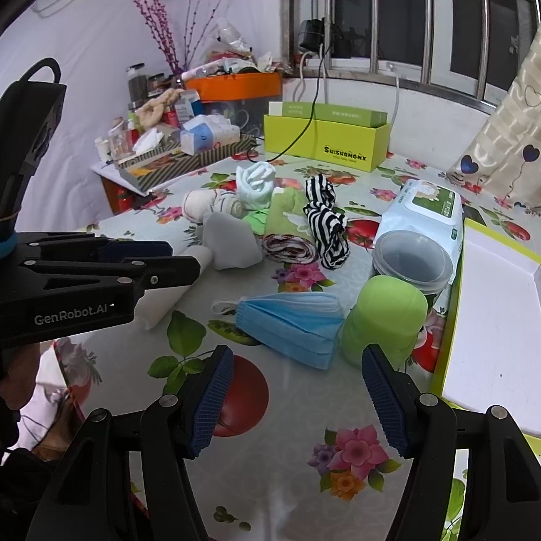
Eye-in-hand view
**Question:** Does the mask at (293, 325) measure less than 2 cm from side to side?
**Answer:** No

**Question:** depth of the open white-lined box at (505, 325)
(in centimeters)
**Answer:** Looks like 20.6 cm.

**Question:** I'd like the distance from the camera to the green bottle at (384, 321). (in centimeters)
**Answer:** It's about 14.8 cm away.

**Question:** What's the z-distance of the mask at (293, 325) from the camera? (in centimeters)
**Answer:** The camera is 18.4 cm from the mask at (293, 325).

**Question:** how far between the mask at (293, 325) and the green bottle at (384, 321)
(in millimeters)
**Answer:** It's about 67 mm.

